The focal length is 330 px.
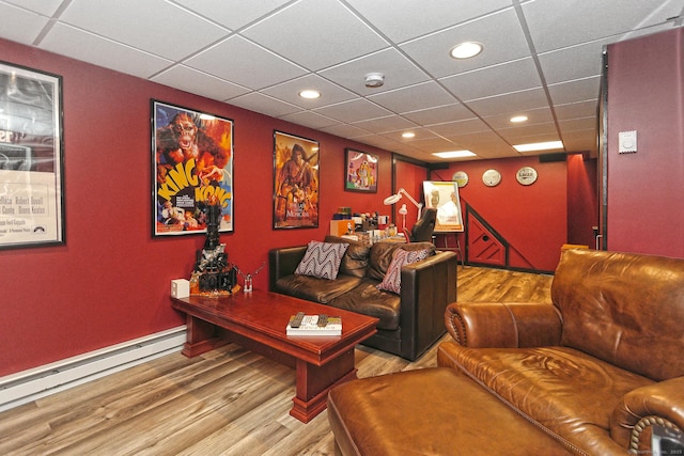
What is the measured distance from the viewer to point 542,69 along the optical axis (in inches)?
96.7

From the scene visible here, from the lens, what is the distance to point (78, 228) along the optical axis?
7.72ft

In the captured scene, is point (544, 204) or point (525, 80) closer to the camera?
point (525, 80)

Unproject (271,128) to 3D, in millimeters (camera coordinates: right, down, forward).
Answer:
(-790, -1122, 3756)

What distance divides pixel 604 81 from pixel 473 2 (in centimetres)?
121

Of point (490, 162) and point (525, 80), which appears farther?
point (490, 162)

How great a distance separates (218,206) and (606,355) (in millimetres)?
2988

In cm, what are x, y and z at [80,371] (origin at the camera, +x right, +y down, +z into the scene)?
(-184, 101, 235)

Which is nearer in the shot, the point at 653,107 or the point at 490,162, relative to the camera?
the point at 653,107

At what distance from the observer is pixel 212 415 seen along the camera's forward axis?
2.01 meters

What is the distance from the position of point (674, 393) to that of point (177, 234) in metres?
3.14

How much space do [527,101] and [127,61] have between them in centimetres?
338

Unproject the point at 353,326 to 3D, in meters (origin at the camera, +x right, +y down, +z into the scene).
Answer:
(0.08, 0.67, 2.26)

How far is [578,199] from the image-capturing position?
226 inches

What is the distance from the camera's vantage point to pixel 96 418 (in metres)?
1.98

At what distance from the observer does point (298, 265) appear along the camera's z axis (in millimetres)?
3908

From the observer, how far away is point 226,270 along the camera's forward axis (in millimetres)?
3037

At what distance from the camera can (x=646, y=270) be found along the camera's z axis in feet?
5.50

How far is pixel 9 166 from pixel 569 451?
3.18m

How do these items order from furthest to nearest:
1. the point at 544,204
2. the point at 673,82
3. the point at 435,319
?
1. the point at 544,204
2. the point at 435,319
3. the point at 673,82

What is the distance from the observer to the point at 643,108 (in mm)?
2004

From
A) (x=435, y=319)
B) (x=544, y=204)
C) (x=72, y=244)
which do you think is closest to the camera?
(x=72, y=244)

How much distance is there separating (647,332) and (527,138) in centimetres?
389
